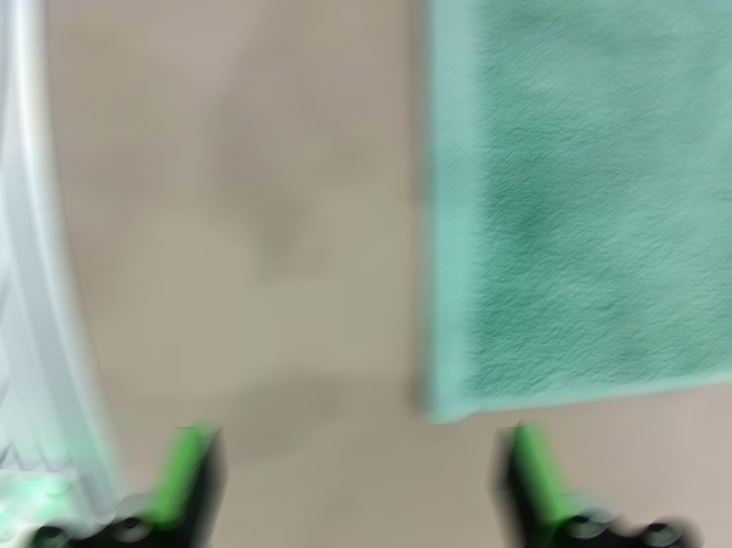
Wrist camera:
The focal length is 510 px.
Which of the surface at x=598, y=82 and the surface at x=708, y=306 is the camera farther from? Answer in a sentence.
The surface at x=708, y=306, it's more distant.
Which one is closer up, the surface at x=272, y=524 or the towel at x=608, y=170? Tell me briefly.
The towel at x=608, y=170, it seems.
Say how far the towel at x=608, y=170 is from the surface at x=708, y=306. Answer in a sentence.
My estimate is 91 millimetres.
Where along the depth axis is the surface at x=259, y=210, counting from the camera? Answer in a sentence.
It's 176 millimetres away.
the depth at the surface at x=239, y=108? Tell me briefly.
Somewhere near 165 millimetres.
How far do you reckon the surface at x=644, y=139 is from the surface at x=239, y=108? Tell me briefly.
Looks like 154 millimetres.
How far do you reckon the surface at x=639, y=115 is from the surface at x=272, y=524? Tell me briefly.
Around 241 millimetres.
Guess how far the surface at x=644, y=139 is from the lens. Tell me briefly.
Approximately 181 millimetres.
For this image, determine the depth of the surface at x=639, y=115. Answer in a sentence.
I'd estimate 178 millimetres.
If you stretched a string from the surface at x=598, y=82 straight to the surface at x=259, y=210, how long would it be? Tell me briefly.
About 135 millimetres apart.
